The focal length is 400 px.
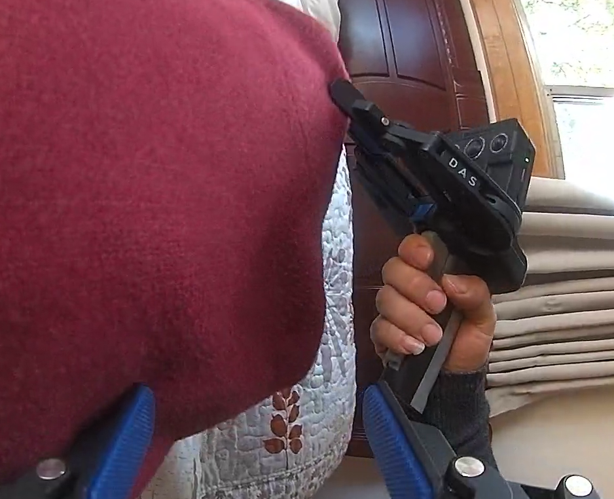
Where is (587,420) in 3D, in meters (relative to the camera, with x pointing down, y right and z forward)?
(0.464, 0.840, 0.880)

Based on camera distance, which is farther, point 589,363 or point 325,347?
point 589,363

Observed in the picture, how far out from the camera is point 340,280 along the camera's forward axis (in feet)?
1.868

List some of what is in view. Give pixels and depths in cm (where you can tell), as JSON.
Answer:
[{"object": "red knit", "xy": [101, 192]}, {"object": "dark wooden door", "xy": [395, 8], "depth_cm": 103.2}]

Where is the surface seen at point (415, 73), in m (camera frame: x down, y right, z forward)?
(-0.493, 0.315, 1.024)

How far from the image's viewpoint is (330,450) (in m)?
0.539

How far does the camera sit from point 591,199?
80.5 cm

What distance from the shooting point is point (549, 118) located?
1.022m

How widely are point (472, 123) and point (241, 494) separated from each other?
102.7 cm

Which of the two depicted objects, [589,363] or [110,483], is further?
[589,363]

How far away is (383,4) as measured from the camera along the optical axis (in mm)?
1036

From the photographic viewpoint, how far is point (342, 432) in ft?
1.902

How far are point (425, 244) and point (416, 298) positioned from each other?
33 mm

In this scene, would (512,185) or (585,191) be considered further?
(585,191)

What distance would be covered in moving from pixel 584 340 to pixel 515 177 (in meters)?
0.873

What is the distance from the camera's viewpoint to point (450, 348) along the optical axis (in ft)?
0.819

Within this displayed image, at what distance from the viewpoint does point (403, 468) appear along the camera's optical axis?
0.257 ft

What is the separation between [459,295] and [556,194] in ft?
2.646
